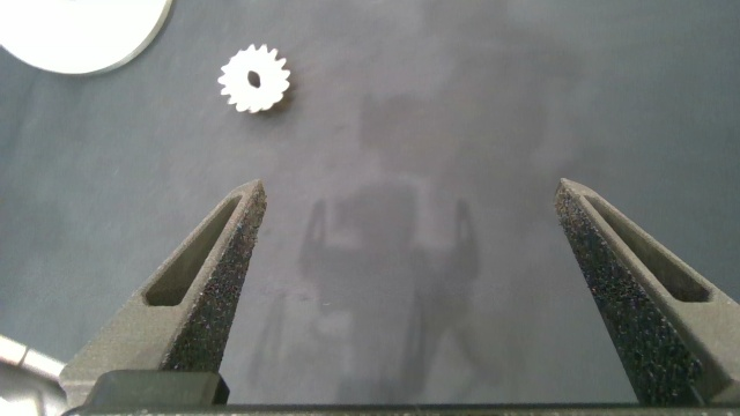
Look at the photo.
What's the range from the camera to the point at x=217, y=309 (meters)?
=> 0.090 meters
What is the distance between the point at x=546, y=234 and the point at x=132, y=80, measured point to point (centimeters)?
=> 32.7 centimeters
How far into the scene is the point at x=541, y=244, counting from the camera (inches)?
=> 10.9 inches
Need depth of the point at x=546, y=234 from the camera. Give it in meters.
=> 0.276 meters
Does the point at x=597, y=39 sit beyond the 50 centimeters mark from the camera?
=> No
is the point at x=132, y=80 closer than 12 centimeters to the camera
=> No
